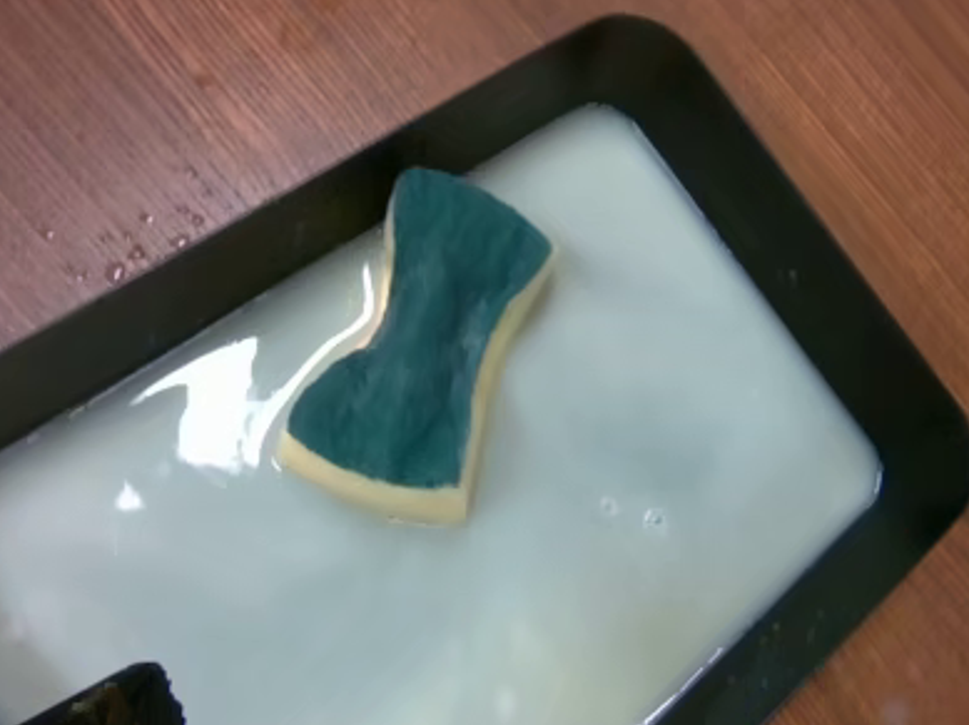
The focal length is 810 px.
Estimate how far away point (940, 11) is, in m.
0.347
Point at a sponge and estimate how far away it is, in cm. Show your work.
Position in the image: (389, 414)
Edges: (363, 504), (483, 192)
Apparent span = √((483 − 363)² + (504 − 192)²) = 334 px
Real span ≈ 9.4 cm
Depth = focal length × real span ÷ apparent span = 810 × 9.4 ÷ 334 = 22.8 cm
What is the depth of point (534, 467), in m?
0.250
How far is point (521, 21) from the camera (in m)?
0.281
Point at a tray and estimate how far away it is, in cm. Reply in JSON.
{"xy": [621, 66], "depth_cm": 26.7}
